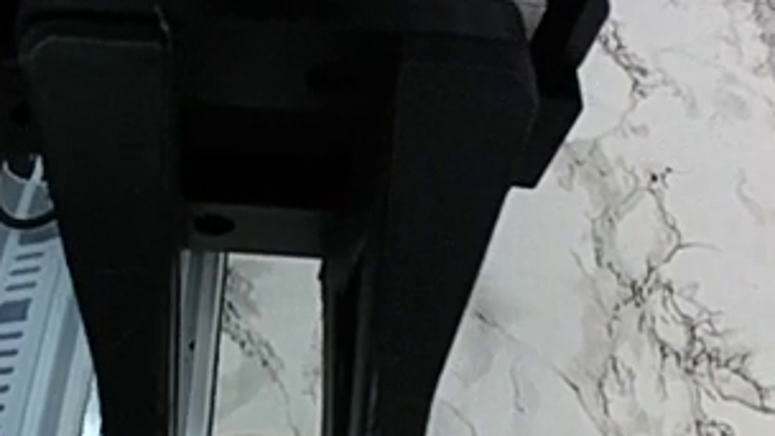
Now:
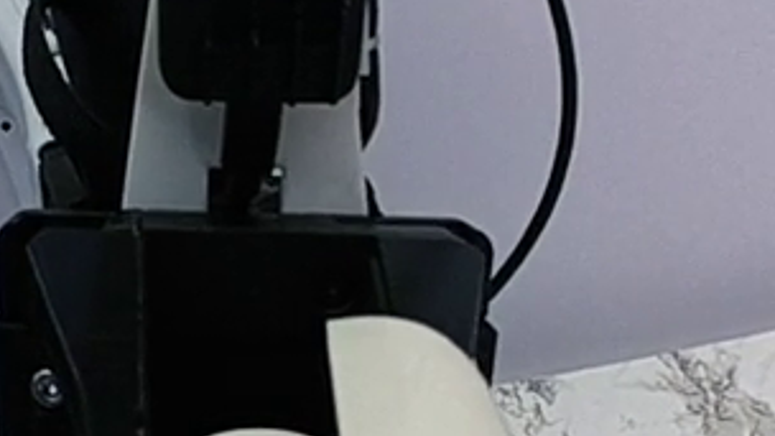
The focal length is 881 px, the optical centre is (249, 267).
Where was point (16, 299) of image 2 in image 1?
moved
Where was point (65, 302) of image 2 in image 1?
moved
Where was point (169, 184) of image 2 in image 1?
moved
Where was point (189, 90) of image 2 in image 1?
moved
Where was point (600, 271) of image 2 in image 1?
out of view
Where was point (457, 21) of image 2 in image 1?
out of view
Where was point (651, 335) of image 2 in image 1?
out of view
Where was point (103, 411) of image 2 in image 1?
moved
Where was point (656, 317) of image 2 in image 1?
out of view
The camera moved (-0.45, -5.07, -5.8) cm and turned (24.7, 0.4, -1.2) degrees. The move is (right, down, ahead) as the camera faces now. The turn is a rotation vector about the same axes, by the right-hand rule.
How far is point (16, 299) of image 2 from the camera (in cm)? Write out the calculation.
Match in image 1: it moved, so can't triangulate
Estimated depth ≈ 17.1 cm
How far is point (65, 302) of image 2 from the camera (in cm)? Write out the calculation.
Match in image 1: it moved, so can't triangulate
Estimated depth ≈ 13.9 cm
